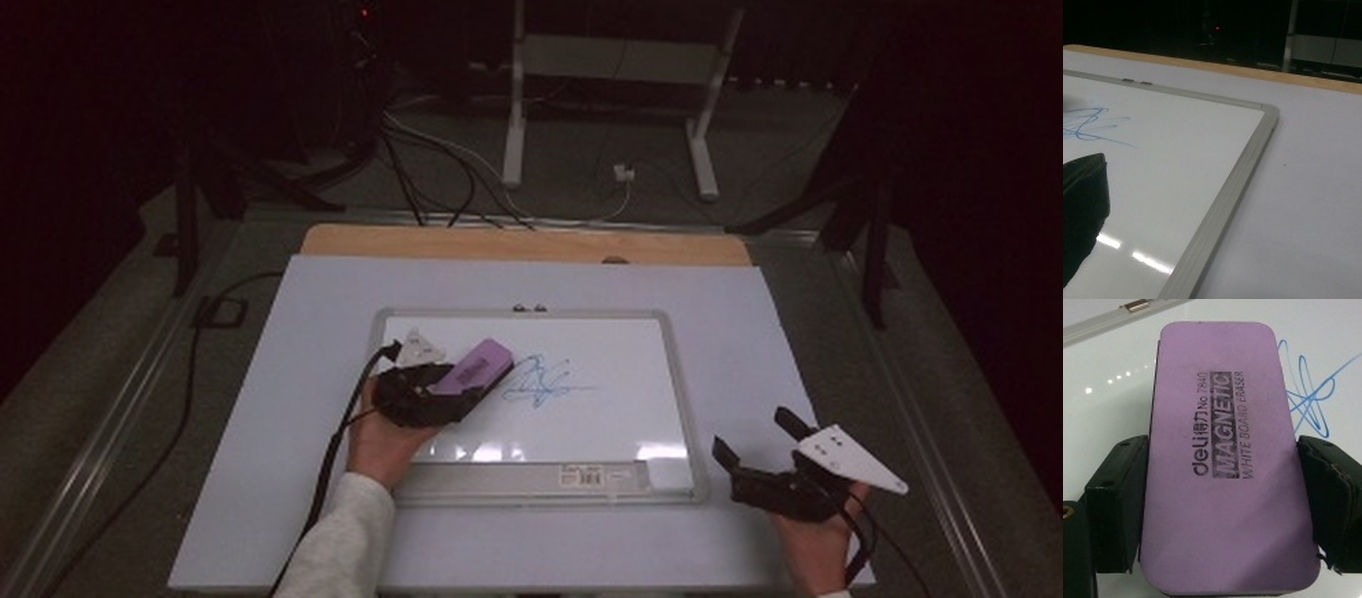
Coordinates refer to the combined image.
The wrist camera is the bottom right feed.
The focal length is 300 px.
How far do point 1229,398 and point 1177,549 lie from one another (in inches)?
1.98

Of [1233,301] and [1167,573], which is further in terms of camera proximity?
[1233,301]

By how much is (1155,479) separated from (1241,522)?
0.03 meters

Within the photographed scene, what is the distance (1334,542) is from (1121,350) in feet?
0.58

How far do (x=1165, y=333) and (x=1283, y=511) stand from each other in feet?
0.26

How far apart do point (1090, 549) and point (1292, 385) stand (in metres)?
0.18

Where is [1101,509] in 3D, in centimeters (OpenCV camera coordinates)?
(-2.5, 1.4, 6.7)

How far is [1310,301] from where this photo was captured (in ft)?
0.89

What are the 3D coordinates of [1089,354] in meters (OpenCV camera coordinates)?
(-0.080, -0.061, 0.189)

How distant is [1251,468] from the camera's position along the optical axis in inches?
3.44

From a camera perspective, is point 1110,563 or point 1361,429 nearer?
point 1110,563

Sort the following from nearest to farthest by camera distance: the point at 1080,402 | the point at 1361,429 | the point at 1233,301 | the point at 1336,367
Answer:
the point at 1080,402 → the point at 1361,429 → the point at 1336,367 → the point at 1233,301

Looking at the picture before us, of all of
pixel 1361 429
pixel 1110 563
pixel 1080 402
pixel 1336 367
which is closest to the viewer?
pixel 1110 563

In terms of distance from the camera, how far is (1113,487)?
6.6 centimetres

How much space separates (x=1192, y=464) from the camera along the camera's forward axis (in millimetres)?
86

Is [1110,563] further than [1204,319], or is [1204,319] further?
[1204,319]

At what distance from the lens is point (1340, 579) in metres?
0.14

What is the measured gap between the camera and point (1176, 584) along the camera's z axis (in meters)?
0.07

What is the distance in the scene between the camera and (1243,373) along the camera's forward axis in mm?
105

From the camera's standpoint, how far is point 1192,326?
11.8 cm

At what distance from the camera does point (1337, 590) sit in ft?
0.45

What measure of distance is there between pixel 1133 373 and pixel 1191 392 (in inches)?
4.03

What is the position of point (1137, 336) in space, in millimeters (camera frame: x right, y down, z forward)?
(-53, -79, 206)
